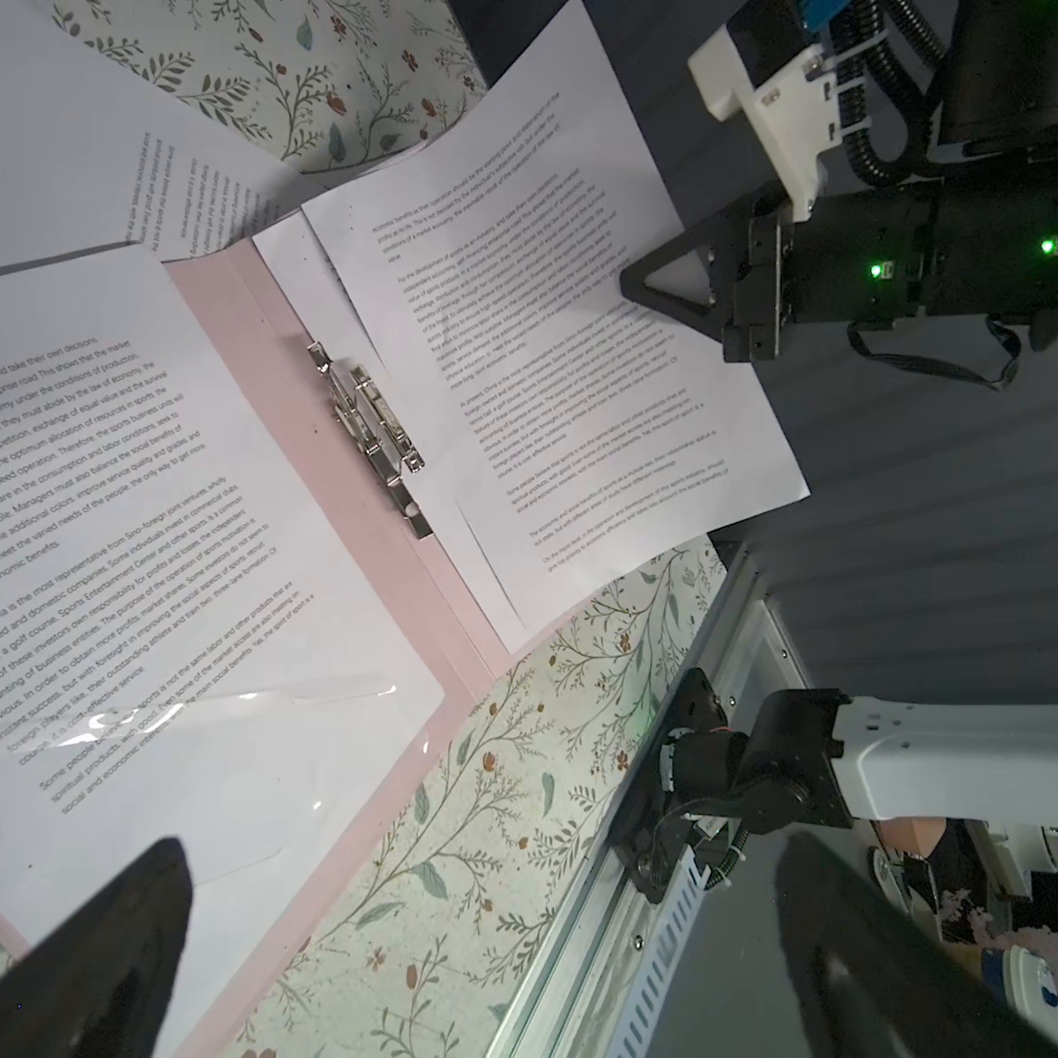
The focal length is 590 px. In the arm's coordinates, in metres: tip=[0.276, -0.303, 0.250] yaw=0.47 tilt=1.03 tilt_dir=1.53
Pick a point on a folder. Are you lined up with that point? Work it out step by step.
Folder: at (266, 367)
Going straight down, the gripper lands at: (135, 817)
Gap right in the picture ≈ 0.026 m
Gap up in the picture ≈ 0.227 m
Picture right, in the arm's axes = (cos(yaw), sin(yaw)) = (cos(0.47), sin(0.47)) = (0.892, 0.453)
Picture up, in the arm's axes = (-sin(yaw), cos(yaw)) = (-0.453, 0.892)
Move = gap right · picture right + gap up · picture up = 0.026 · (0.892, 0.453) + 0.227 · (-0.453, 0.892) = (-0.080, 0.214) m
New position = tip + move = (0.276, -0.303) + (-0.080, 0.214) = (0.196, -0.089) m
Distance to move = √((-0.080)² + 0.214²) = 0.228 m
Lined up (within 0.02 m)? 0.228 ≥ 0.02, so no
